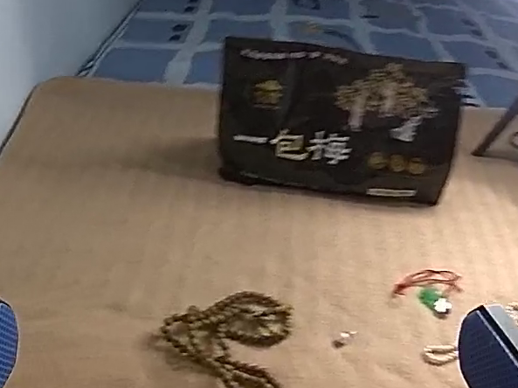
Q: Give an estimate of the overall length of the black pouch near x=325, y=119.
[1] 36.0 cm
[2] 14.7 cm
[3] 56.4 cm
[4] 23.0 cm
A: 4
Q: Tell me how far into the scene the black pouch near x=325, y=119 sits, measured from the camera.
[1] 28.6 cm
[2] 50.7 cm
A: 2
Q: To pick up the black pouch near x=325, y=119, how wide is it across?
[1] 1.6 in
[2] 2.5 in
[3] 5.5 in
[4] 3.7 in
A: 3
